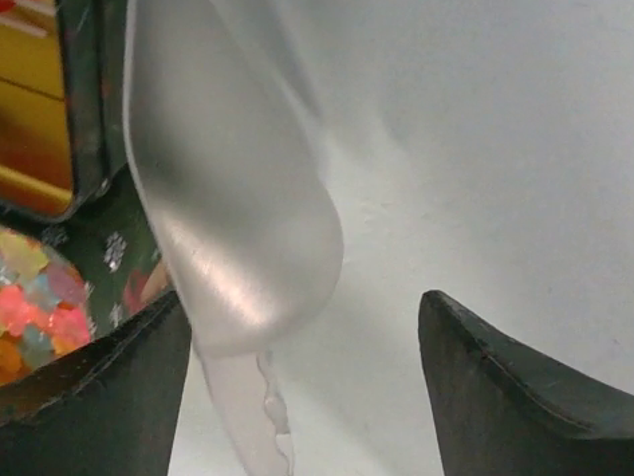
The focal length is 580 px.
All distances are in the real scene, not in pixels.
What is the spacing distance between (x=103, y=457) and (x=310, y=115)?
0.11m

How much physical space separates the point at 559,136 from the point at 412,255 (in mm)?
58

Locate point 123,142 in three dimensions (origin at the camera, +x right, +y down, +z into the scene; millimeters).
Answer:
(-49, -24, 146)

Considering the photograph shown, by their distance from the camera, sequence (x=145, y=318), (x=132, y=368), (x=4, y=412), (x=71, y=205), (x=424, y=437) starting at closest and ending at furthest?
(x=4, y=412) < (x=132, y=368) < (x=145, y=318) < (x=71, y=205) < (x=424, y=437)

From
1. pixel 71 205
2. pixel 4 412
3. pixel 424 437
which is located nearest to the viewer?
pixel 4 412

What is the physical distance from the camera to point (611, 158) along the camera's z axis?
0.15 metres

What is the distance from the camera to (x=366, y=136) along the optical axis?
16.5 cm

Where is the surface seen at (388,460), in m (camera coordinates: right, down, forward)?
(0.032, 0.099, 0.259)

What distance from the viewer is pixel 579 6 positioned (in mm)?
128

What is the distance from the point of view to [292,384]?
24.7 centimetres

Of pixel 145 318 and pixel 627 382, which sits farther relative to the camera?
pixel 627 382

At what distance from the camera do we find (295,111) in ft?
0.55

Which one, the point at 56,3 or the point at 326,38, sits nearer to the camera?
the point at 56,3

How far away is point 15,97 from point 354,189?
0.11 meters

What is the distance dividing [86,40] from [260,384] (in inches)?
6.78

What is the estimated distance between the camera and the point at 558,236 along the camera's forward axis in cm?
16.5

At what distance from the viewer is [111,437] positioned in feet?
0.29

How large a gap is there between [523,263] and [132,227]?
11.7 centimetres

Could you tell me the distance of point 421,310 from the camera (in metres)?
0.14

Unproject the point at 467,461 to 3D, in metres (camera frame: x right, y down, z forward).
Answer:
(0.026, 0.039, 0.102)

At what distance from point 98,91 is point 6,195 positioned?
4.1 cm

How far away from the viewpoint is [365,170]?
172 millimetres
